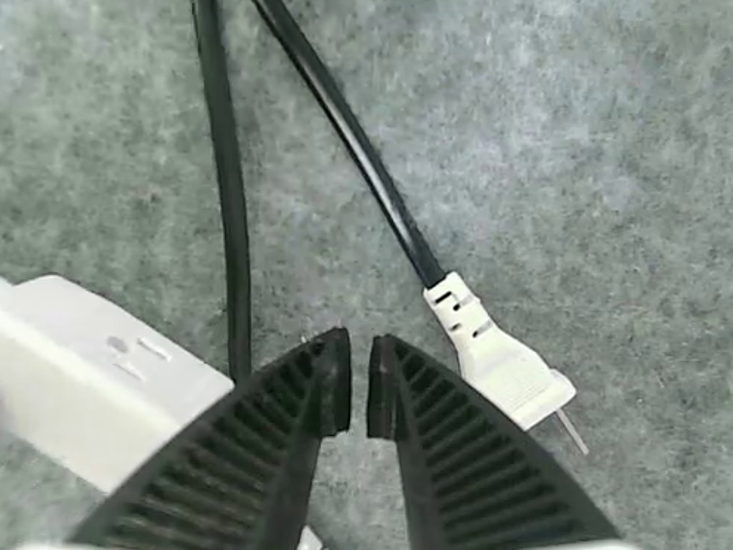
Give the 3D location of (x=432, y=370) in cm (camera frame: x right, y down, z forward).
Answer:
(1.2, 1.7, 12.3)

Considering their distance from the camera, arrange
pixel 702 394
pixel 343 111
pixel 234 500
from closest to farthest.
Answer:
pixel 234 500 → pixel 343 111 → pixel 702 394

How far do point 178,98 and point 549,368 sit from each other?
10.4 centimetres

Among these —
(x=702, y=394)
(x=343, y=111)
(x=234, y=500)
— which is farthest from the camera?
(x=702, y=394)

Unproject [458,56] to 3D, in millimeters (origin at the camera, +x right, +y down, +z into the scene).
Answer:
(21, -50, 152)

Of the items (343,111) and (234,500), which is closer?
(234,500)

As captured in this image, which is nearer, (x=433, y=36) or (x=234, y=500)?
(x=234, y=500)

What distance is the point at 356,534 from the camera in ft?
0.553

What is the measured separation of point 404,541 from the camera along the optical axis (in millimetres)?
170

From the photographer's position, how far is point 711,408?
172 mm

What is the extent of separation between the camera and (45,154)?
148 mm

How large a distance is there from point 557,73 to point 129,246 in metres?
0.106

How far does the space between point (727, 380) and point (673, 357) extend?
16mm

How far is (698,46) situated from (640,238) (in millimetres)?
48

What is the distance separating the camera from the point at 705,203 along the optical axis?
163mm

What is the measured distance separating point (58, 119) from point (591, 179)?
122mm

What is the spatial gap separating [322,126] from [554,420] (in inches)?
3.64

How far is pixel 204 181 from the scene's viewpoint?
15.1 centimetres

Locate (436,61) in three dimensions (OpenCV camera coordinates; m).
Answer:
(0.016, -0.049, 0.151)

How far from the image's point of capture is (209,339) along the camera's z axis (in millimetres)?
157

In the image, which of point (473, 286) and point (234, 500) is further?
point (473, 286)

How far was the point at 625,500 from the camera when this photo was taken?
174 mm

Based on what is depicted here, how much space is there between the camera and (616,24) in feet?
0.505
